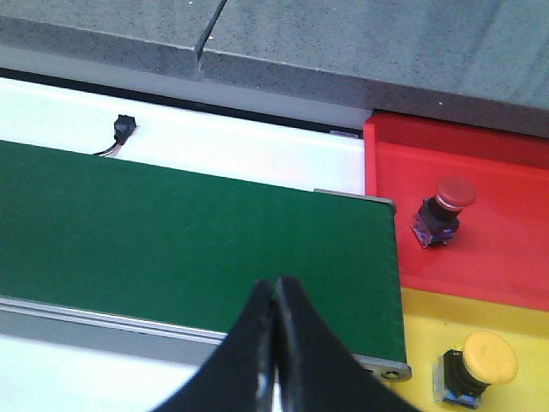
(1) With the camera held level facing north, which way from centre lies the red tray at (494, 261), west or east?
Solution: east
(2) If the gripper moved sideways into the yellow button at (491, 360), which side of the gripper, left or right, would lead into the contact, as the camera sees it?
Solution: right
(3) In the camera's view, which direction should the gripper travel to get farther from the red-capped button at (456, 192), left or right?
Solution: left
